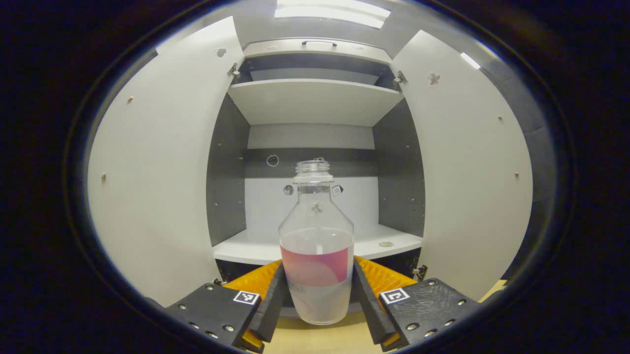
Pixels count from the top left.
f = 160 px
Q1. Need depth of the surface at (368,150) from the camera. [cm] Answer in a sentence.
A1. The surface at (368,150) sits 59.0 centimetres from the camera.

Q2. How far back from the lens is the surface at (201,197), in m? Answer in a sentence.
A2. The surface at (201,197) is at a depth of 0.254 metres.

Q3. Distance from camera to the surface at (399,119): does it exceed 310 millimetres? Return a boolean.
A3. True

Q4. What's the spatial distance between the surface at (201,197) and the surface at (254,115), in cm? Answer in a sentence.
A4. The straight-line distance between the surface at (201,197) and the surface at (254,115) is 38.7 centimetres.

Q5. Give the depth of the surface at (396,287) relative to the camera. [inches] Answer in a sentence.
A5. Relative to the camera, the surface at (396,287) sits at a depth of 3.0 inches.

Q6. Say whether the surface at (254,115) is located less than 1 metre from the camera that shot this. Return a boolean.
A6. True

